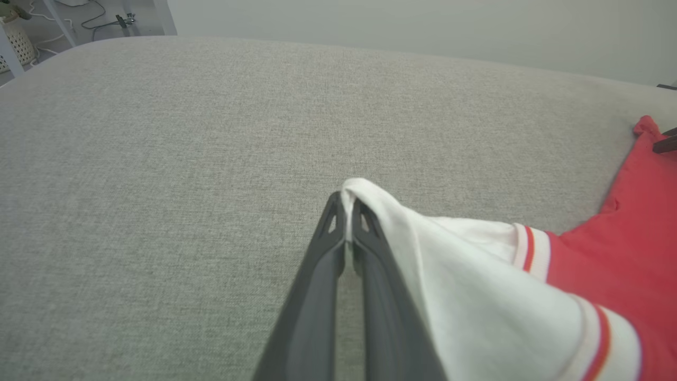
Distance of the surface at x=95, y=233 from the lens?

13.8 cm

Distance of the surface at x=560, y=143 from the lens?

22.0 cm

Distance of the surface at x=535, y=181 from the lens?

18.6 cm

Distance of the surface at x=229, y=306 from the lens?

12.2 cm

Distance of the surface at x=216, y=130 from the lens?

19.4 cm

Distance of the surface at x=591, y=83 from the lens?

34.0 cm

